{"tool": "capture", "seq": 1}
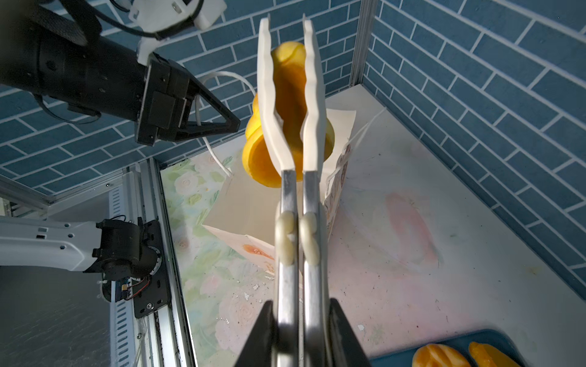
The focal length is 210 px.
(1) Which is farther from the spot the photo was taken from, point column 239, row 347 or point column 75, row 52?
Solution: point column 239, row 347
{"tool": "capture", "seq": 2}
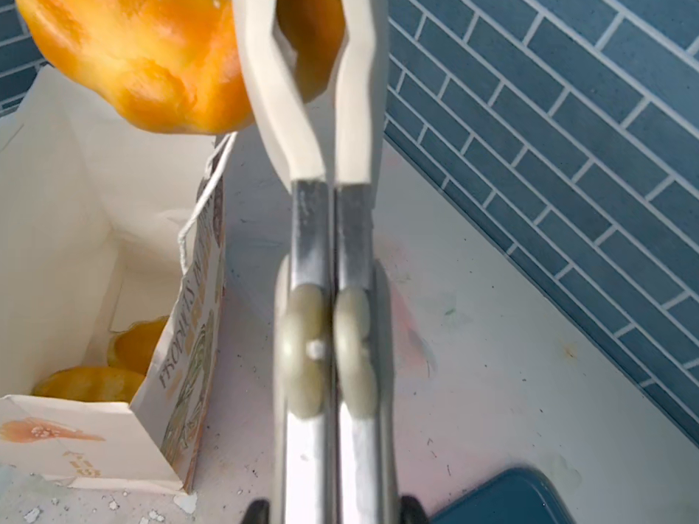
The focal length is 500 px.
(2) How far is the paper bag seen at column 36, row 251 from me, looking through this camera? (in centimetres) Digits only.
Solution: 33.9
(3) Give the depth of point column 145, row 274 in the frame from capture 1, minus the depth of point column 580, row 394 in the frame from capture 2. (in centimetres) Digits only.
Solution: -15.0
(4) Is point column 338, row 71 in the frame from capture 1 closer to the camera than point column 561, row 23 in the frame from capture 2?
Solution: no
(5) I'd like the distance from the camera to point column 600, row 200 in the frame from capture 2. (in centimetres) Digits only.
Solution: 55.0
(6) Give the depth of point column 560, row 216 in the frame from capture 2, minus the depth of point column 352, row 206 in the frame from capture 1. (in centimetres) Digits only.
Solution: 8.1
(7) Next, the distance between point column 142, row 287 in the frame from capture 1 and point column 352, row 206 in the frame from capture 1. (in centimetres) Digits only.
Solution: 50.6
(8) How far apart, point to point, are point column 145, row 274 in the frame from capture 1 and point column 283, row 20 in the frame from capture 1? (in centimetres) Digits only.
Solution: 64.8
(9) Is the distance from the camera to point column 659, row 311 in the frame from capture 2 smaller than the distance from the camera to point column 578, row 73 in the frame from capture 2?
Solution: no
